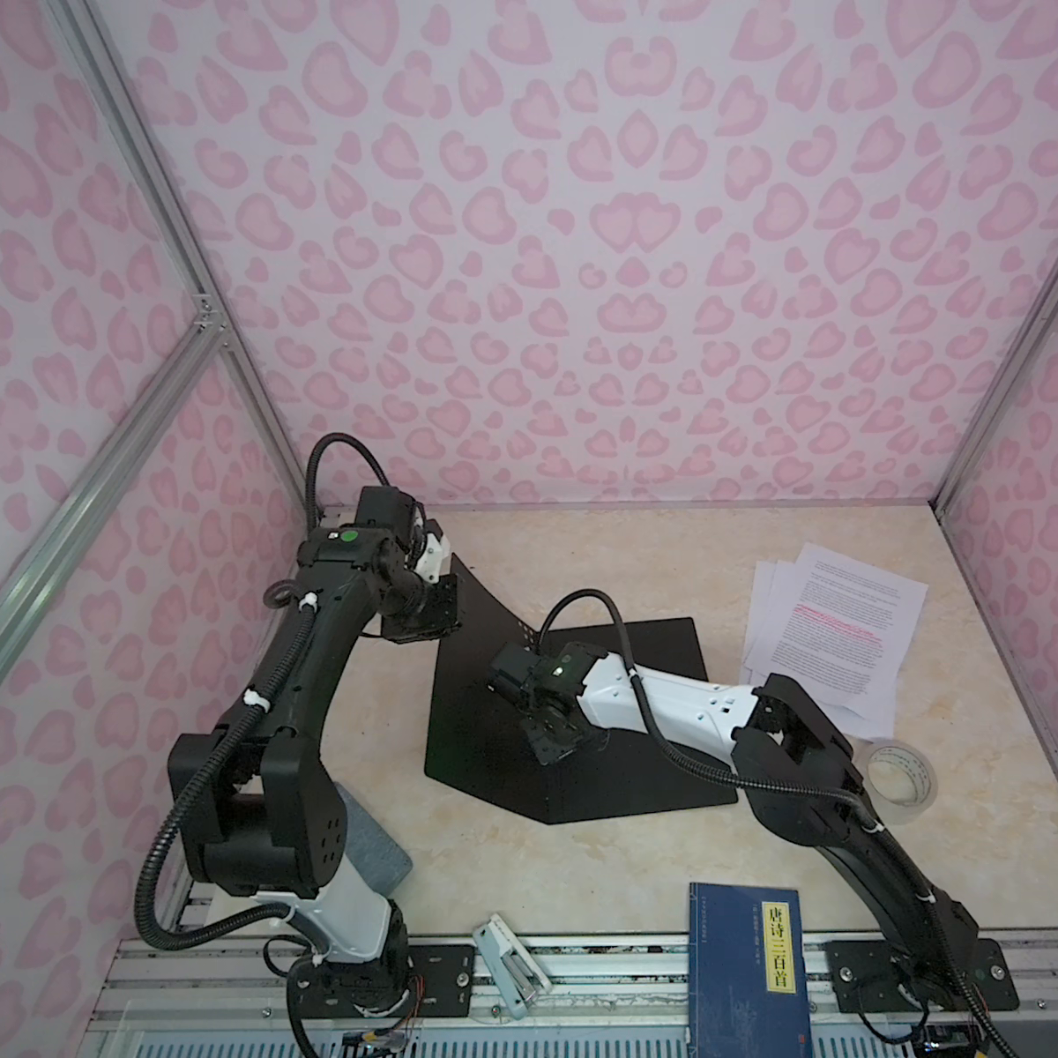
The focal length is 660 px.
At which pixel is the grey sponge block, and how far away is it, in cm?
(380, 860), 80.7 cm
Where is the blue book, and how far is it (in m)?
(748, 994), 0.729 m
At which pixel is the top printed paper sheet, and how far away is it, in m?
(851, 625), 1.067 m
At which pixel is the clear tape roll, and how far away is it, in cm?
(900, 781), 90.3 cm
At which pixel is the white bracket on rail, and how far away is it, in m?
(521, 981), 0.733 m
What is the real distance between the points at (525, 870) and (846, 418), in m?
0.870
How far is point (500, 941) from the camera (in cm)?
75.4
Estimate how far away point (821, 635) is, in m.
1.054
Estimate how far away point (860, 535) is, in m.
1.201
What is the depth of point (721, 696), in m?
0.592
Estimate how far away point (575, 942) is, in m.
0.789
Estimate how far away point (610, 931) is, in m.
0.787
